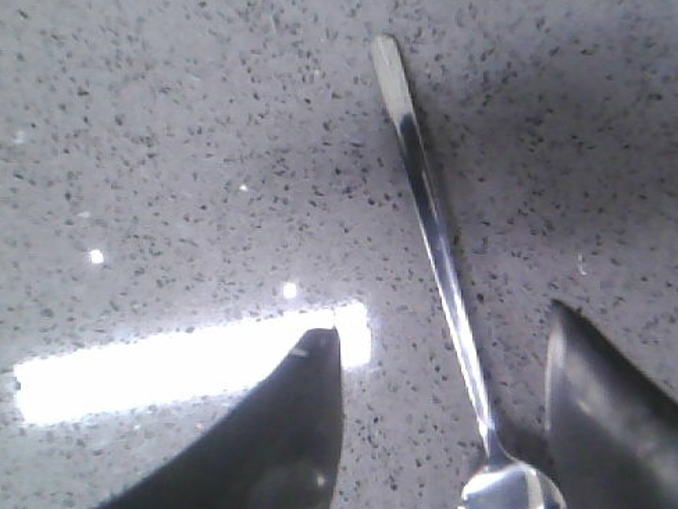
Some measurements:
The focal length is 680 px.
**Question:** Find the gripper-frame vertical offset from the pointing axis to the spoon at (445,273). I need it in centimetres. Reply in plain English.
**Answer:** You'd move 3.5 cm down.

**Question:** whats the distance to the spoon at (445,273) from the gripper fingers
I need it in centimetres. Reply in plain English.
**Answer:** 11.0 cm.

